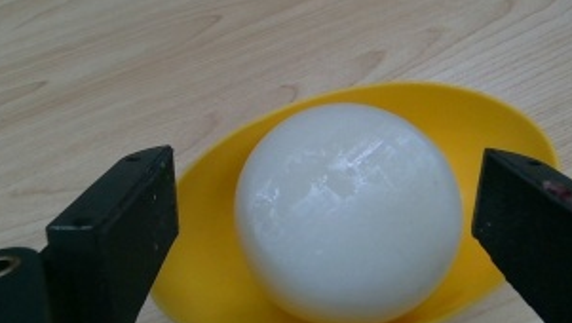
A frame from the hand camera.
Prompt: Less than 200 millimetres from the camera: is that where the ball located at (x=348, y=211) is? (Y/N)
Response: Y.

Prompt: Less than 100 millimetres from the camera: is that where the shallow bowl located at (x=491, y=124) is? (Y/N)
Response: N.

Prompt: Less than 220 millimetres from the camera: is that where the spot at pixel (x=185, y=301) is? (Y/N)
Response: Y.

